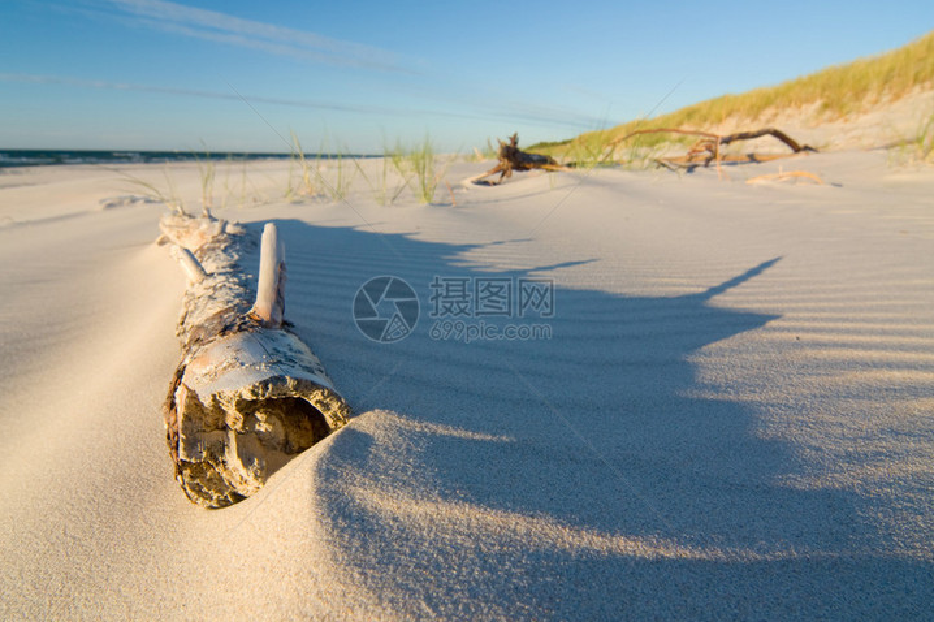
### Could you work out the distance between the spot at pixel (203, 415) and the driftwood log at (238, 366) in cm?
10.4cm

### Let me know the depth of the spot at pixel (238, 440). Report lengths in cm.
89.3cm

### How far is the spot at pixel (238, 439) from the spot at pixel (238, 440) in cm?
0.2cm

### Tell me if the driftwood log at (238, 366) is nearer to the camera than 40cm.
no

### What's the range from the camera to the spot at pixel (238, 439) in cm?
89.3cm

